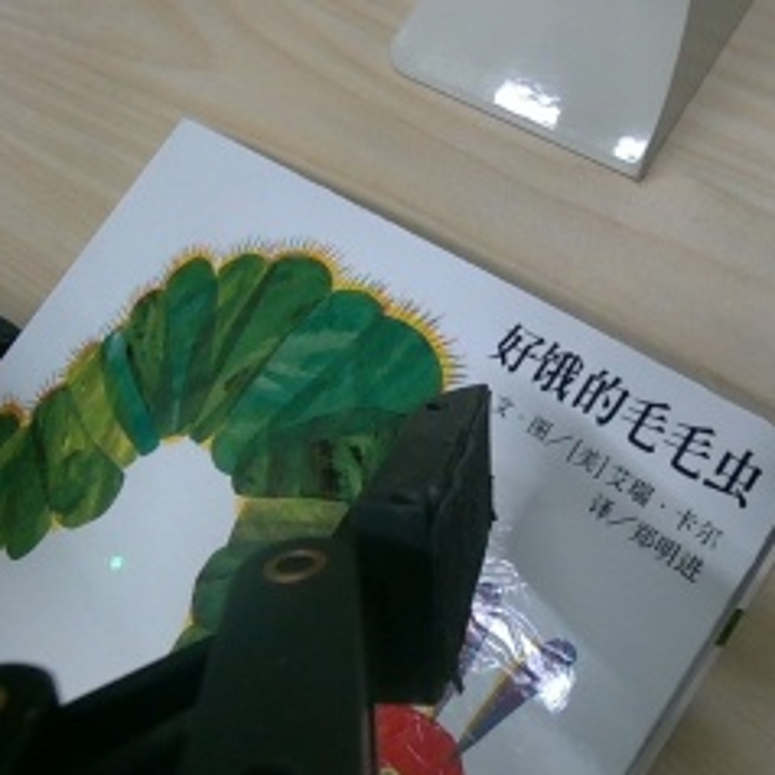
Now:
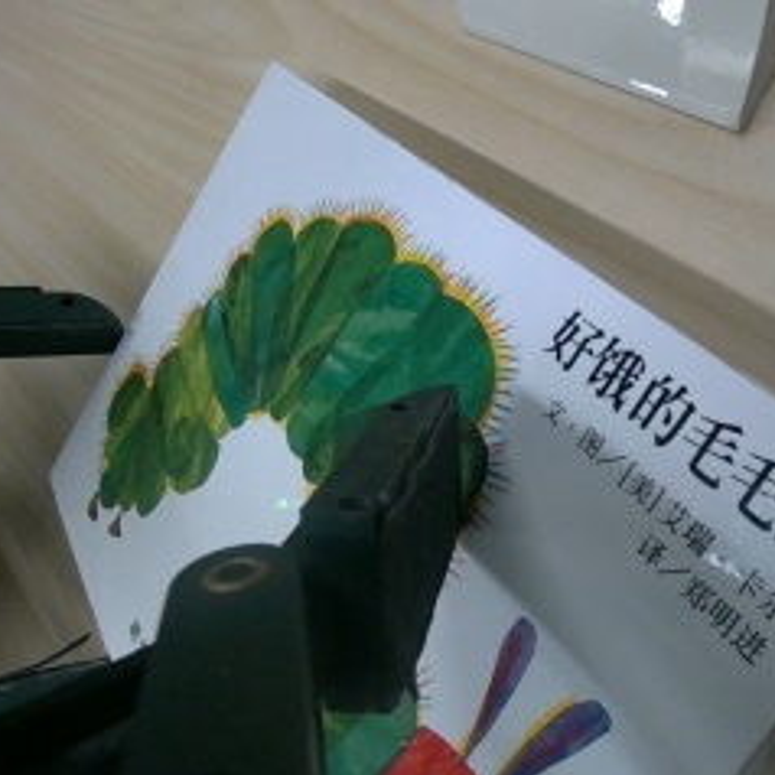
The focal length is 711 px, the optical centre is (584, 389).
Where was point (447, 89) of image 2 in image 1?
[379, 119]
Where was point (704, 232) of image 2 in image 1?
[610, 254]
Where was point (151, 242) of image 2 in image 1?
[30, 231]
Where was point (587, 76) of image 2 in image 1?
[511, 123]
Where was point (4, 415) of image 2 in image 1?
out of view
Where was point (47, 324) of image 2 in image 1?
moved
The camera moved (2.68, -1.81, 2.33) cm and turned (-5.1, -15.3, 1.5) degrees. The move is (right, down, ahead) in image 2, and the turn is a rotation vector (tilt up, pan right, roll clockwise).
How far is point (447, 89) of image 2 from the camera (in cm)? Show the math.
In image 1: (379, 119)
Lens distortion: small
With the camera's turn undone = (379, 119) rotated by (5.1, 15.3, -1.5) degrees = (563, 60)
Parallax in x = 563 - 447 = 116 px
Pixels from centre = 563 - 584 = -21 px
Depth = (focal length · move right - pixels from centre · move ahead) / parallax = (711 · 2.68 - (-21) · 2.33) / 116 = (1905.48 - (-48.93)) / 116 = 1954.41 / 116 = 16.8 cm
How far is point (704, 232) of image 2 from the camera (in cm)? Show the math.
In image 1: (610, 254)
Lens distortion: small
With the camera's turn undone = (610, 254) rotated by (5.1, 15.3, -1.5) degrees = (805, 175)
Parallax in x = 805 - 704 = 101 px
Pixels from centre = 805 - 584 = 221 px
Depth = (focal length · move right - pixels from centre · move ahead) / parallax = (711 · 2.68 - 221 · 2.33) / 101 = (1905.48 - 514.93) / 101 = 1390.55 / 101 = 13.8 cm
